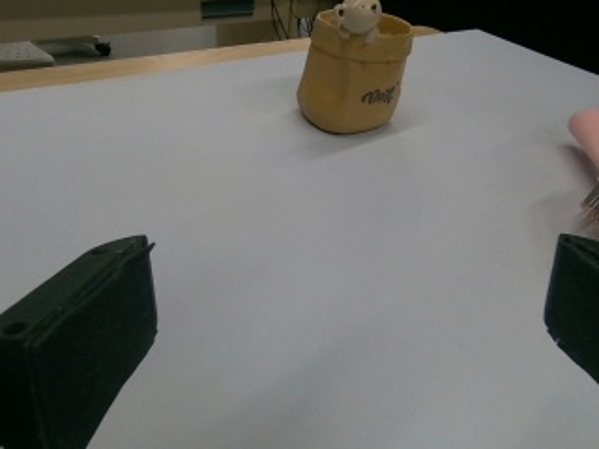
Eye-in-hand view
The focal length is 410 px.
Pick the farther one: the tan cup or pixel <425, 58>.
Pixel <425, 58>

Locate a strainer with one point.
Not visible

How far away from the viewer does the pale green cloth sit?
Not in view

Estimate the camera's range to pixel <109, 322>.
7.2 cm

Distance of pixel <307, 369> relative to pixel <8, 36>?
140.2 cm

